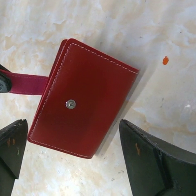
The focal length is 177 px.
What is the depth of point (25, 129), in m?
0.146
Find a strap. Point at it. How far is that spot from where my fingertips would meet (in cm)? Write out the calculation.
Where the fingertips would meet: at (72, 123), depth: about 14.9 cm
Strap: at (26, 84), depth: about 16.7 cm
Ahead = object depth - fingertip depth = 16.7 - 14.9 = 1.8 cm
Right of the fingertips: about -4.4 cm
Down from the fingertips: about -3.5 cm
Distance = sqrt(ahead^2 + right^2 + down^2) = sqrt(1.8^2 + (-4.4)^2 + (-3.5)^2) = 5.9 cm
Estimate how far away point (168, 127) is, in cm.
14.9
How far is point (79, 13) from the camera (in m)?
0.223
